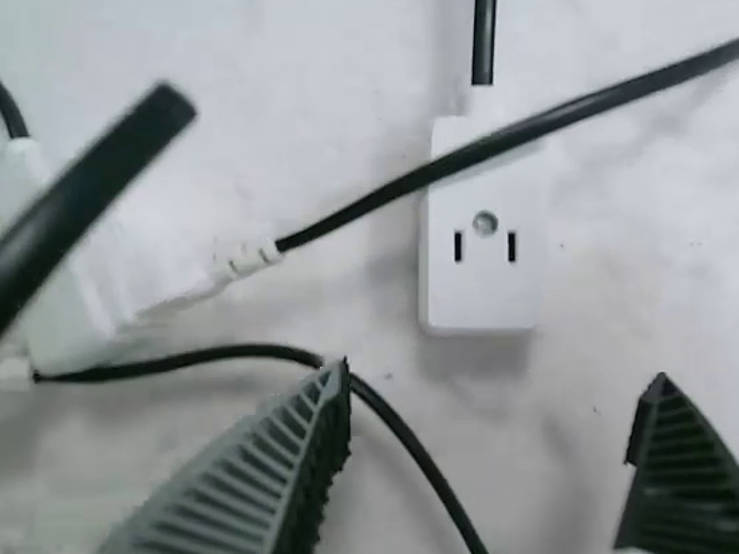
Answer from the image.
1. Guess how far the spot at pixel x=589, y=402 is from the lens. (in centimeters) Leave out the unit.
14.1
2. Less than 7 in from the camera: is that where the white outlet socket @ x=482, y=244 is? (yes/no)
Yes
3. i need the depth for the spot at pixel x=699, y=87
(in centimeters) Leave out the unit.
13.1
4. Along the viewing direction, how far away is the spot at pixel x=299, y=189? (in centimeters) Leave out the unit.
13.8
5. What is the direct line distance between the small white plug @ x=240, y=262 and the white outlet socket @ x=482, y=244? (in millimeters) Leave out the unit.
52
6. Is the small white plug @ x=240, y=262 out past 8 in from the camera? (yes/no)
No
